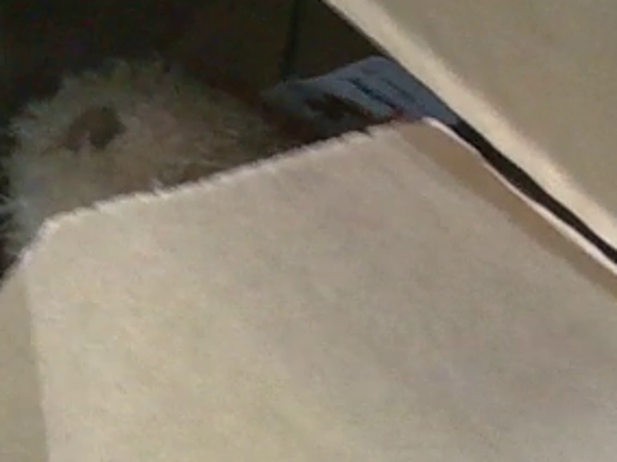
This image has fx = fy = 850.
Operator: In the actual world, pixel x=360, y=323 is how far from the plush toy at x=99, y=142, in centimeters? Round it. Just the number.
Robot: 13
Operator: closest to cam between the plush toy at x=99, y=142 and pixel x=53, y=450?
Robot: pixel x=53, y=450
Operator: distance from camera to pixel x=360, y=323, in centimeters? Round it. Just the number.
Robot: 9
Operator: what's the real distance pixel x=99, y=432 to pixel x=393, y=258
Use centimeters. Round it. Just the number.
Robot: 4
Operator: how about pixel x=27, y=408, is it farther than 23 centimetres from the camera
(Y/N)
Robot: N
